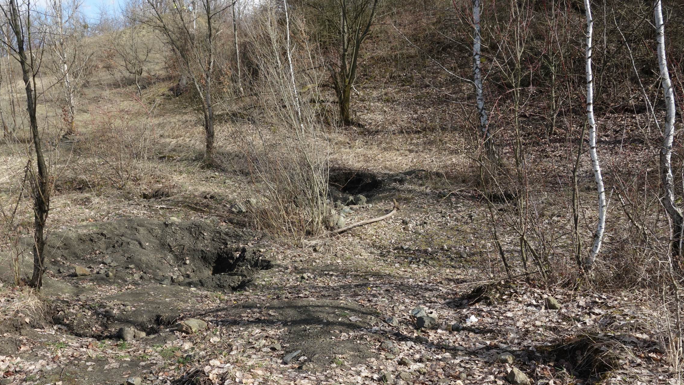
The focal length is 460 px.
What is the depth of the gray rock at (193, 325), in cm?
491.0
